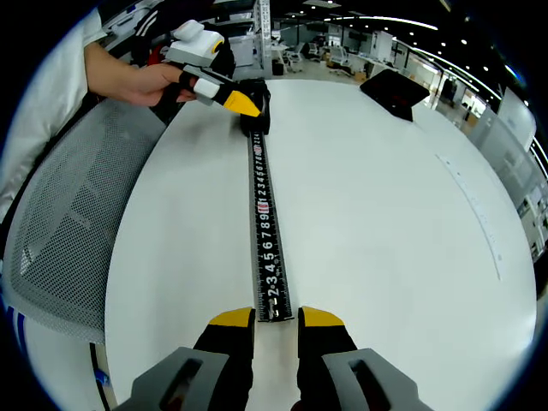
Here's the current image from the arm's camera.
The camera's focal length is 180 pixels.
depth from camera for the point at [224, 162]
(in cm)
23.1 centimetres.
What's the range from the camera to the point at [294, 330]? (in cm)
12.4 centimetres.
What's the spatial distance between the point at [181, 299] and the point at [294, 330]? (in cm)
10.2 centimetres.
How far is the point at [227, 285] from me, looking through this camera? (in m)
0.146 metres.
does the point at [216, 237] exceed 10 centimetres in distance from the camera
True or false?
True.
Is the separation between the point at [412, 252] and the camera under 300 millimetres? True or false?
True.
